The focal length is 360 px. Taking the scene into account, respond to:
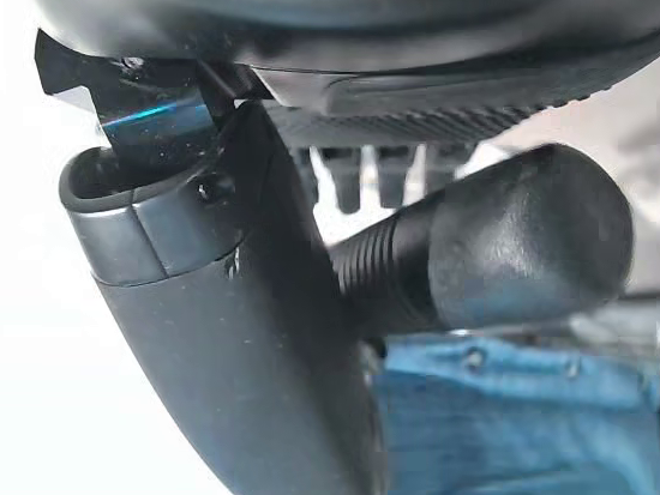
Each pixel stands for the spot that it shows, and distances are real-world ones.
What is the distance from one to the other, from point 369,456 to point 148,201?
0.229 feet

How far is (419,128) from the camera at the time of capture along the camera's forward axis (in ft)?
0.248

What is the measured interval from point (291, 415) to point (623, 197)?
71mm

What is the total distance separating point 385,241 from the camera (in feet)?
0.254

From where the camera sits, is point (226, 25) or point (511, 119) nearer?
point (226, 25)

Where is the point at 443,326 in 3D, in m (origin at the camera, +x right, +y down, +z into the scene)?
(0.023, 0.016, 0.071)

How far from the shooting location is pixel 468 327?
0.226 feet

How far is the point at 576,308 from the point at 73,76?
8.5 centimetres

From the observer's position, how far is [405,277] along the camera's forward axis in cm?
7.2

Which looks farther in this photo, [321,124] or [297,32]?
[321,124]

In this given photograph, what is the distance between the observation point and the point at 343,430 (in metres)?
0.074

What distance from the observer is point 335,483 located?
0.075m

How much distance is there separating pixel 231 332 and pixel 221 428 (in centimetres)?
2.2

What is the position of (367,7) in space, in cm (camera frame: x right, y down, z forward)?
(0.4, -2.8, 4.2)

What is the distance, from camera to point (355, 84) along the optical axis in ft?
0.179

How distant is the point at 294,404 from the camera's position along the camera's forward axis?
0.222 ft

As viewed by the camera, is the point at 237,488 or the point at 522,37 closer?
the point at 522,37

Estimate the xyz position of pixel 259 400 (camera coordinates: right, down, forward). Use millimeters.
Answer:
(-13, 28, 67)

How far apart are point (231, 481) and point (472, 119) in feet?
0.281

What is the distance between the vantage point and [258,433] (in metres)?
0.069
